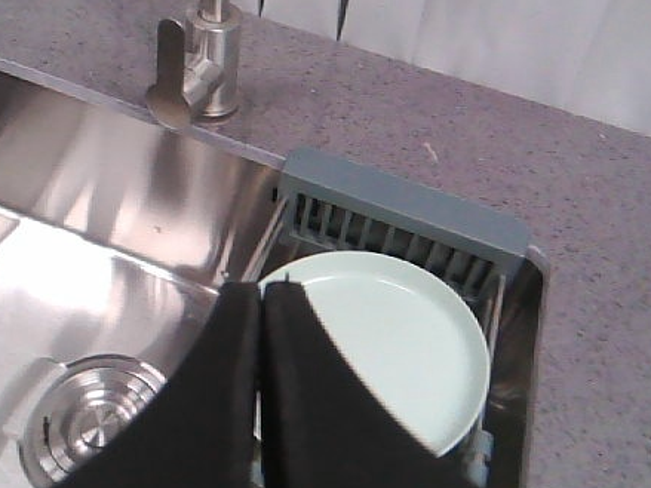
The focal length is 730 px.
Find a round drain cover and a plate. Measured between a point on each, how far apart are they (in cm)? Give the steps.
Round drain cover: pixel (103, 390), depth ≈ 65.2 cm
Plate: pixel (399, 324), depth ≈ 53.8 cm
Offset across the image ≈ 25.6 cm
Depth offset = 65.2 - 53.8 = 11.4 cm
Total distance = √(offset across the image² + depth offset²) = √(25.6² + 11.4²) = 28.0 cm
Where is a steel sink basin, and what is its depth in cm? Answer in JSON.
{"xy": [0, 227], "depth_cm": 76.0}
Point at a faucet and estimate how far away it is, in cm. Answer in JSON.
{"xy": [197, 48], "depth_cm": 57.0}
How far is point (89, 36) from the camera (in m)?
0.681
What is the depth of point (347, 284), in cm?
56.8
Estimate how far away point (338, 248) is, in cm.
60.8
